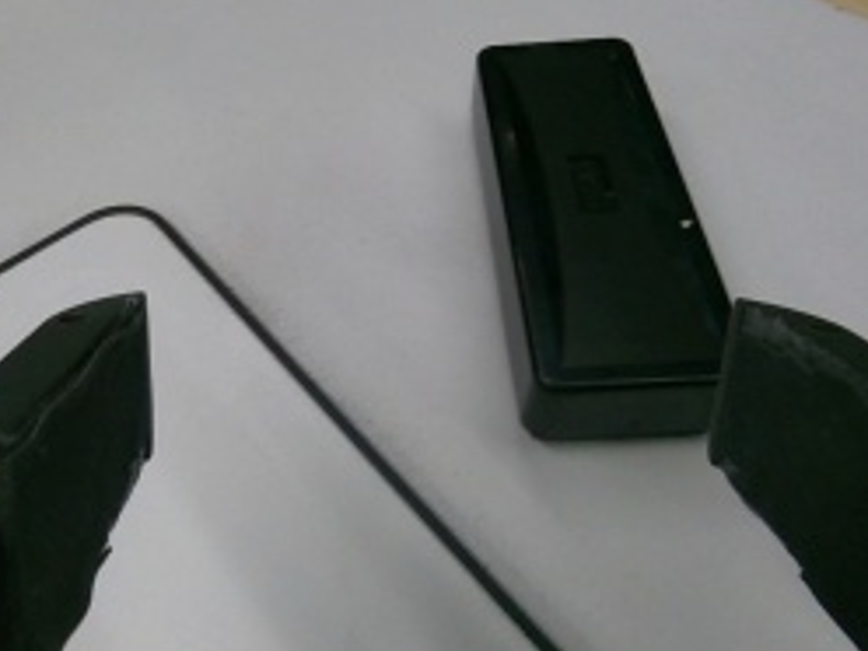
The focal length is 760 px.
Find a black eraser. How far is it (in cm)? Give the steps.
Location: (610, 288)
Edges: (499, 254), (703, 222)
Apparent span = sqrt((703 - 499)^2 + (254 - 222)^2) = 206 px
Real span ≈ 5.2 cm
Distance from the camera = focal length * real span / apparent span = 760 * 5.2 / 206 = 19.2 cm
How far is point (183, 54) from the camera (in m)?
0.298
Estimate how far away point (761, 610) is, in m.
0.159
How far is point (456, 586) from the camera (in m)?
0.164
